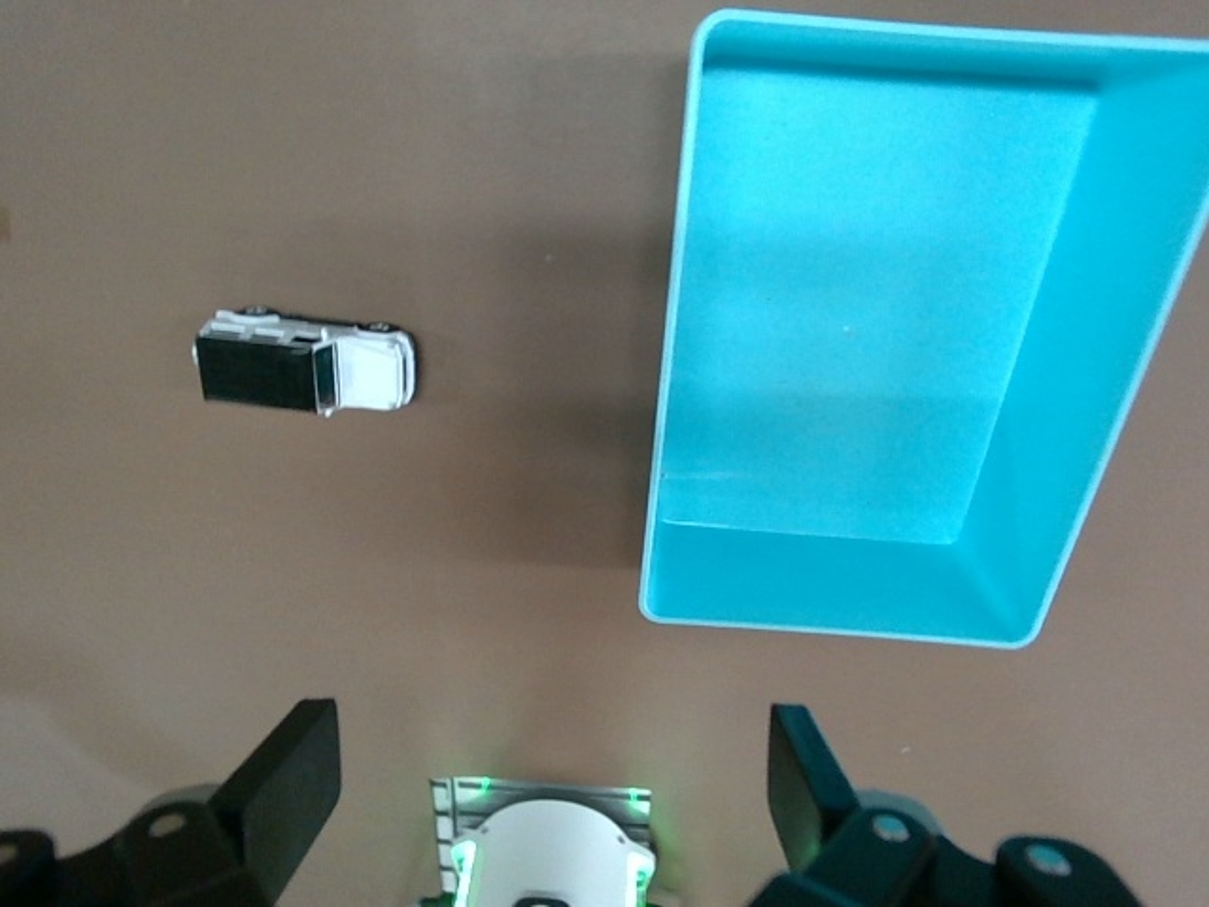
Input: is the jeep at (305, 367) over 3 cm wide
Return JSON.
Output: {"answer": true}
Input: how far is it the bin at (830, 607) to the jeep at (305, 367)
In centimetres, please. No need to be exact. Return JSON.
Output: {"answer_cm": 35}
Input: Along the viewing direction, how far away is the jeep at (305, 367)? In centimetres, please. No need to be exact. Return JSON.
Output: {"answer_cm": 44}
